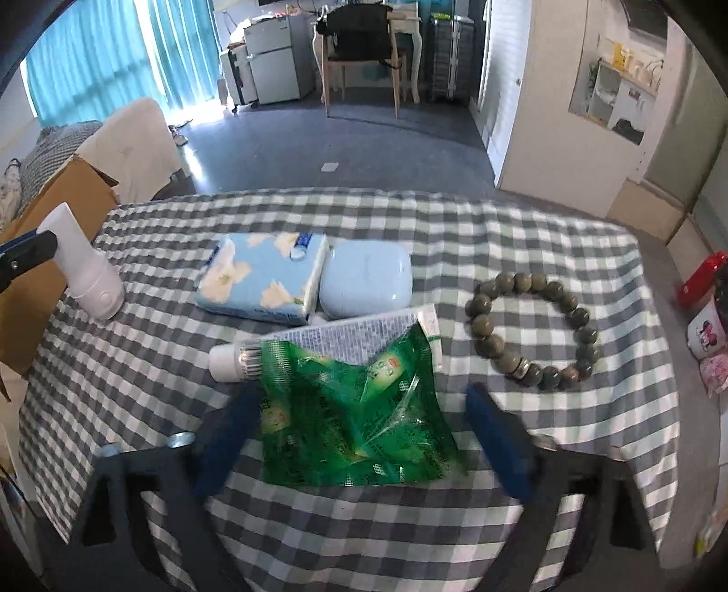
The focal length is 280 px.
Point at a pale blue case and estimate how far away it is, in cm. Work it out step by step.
Position in the image: (367, 276)
Edge pixels: (321, 280), (411, 277)
Span in pixels = sqrt((411 - 321)^2 + (280 - 277)^2) = 90 px
Physical span: about 4.7 cm
Distance = focal length * physical span / span in pixels = 280 * 4.7 / 90 = 14.6 cm
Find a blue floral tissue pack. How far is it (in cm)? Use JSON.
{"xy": [256, 276], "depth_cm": 14.5}
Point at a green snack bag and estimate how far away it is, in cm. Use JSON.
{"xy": [337, 422], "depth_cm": 10.4}
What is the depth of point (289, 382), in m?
0.110
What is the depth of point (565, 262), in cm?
15.3
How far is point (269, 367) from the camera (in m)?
0.112
